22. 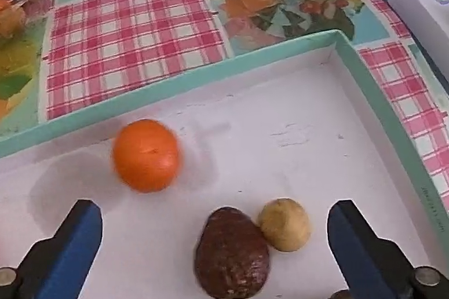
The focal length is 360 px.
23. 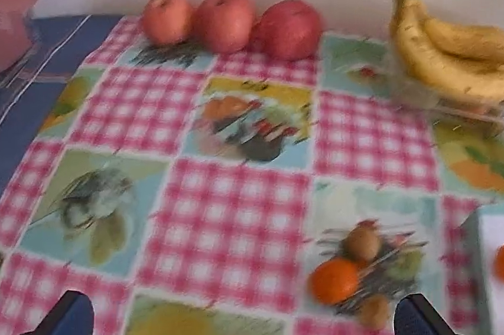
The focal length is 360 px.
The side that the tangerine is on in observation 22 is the left.
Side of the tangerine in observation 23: right.
